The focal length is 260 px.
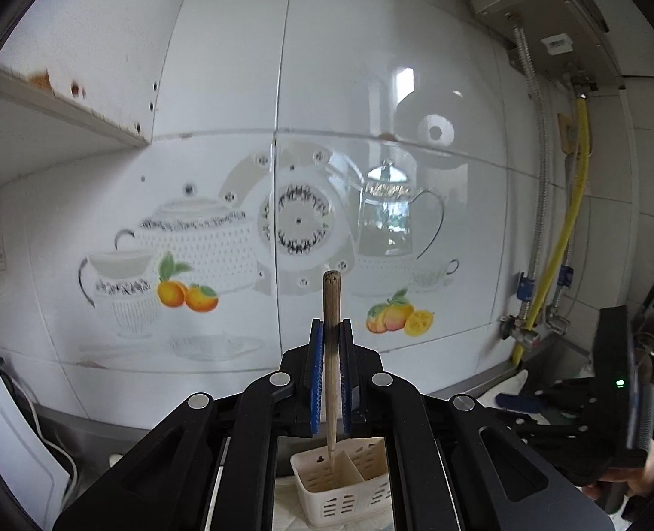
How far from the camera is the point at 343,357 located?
0.094 meters

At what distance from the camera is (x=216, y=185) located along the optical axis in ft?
0.724

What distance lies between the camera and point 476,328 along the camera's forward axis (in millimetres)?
365

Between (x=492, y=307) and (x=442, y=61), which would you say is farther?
(x=492, y=307)

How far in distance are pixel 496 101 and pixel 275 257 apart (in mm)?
388

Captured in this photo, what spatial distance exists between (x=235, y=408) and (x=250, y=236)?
0.191 meters

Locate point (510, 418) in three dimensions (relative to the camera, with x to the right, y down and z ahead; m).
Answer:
(0.157, 0.134, 0.158)

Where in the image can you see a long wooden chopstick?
[331,300]

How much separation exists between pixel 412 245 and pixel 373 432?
9.90 inches

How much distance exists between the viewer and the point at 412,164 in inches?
10.56

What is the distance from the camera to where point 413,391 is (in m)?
0.072

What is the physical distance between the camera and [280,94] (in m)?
0.214

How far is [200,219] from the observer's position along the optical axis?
224mm

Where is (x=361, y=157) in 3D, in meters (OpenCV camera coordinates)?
(0.035, -0.110, 0.252)

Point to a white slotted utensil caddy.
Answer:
(330, 501)

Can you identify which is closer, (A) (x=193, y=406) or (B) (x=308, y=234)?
(A) (x=193, y=406)

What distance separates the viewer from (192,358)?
254 millimetres

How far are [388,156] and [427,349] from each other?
26.1 cm
